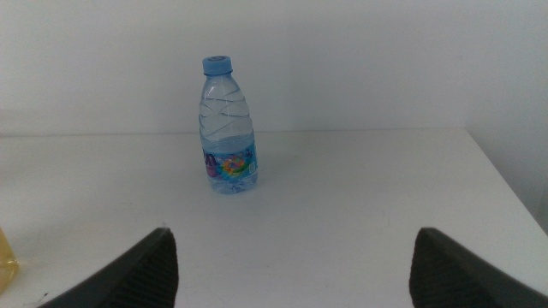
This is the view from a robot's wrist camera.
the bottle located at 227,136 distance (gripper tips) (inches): 13.4
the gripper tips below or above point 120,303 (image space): above
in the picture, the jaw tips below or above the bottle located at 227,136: below
